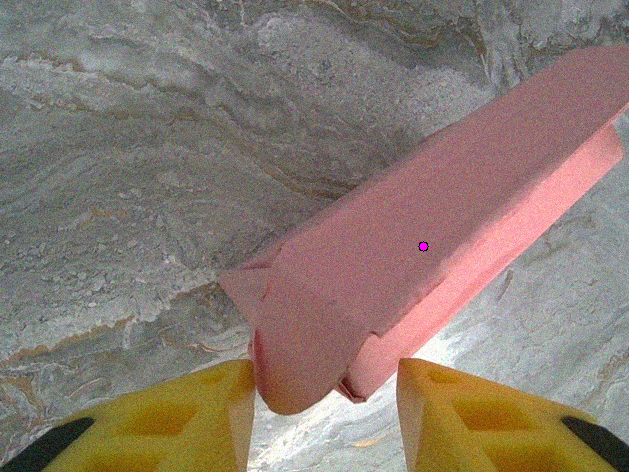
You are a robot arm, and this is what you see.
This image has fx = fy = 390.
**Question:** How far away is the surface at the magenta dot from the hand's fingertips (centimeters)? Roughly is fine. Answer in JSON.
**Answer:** {"answer_cm": 4}

